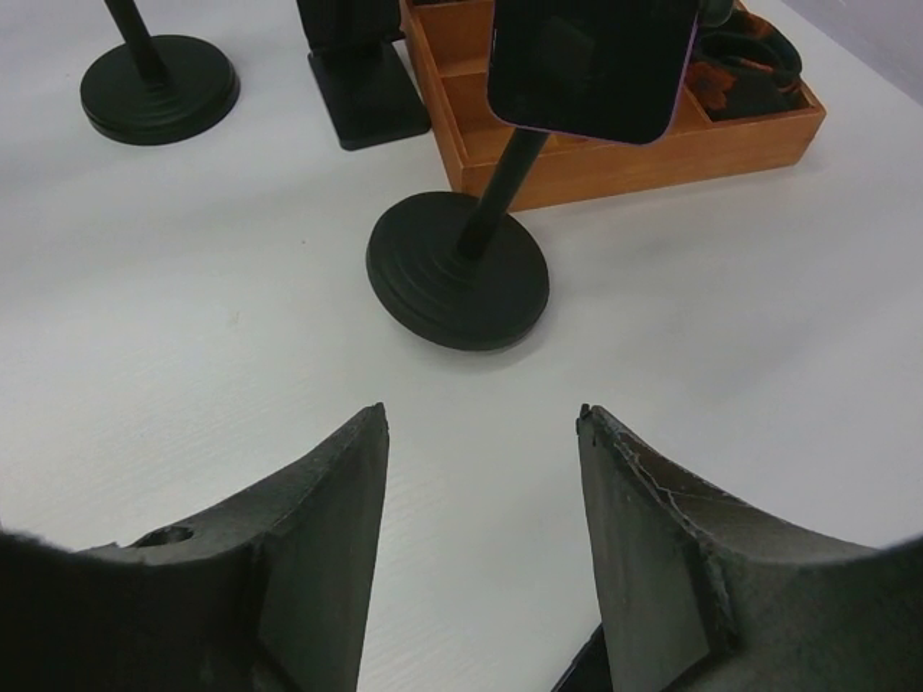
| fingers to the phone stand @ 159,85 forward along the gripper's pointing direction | 35.8 cm |
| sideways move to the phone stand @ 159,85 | left 24.3 cm |
